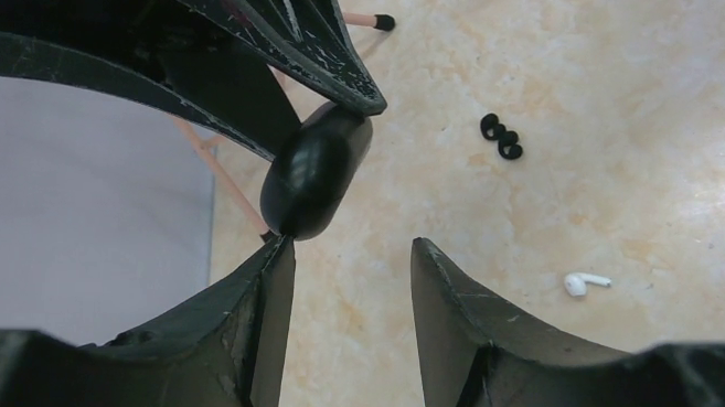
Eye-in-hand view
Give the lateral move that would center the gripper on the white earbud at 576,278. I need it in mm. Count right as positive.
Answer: +171
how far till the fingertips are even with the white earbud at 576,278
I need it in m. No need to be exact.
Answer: 0.10
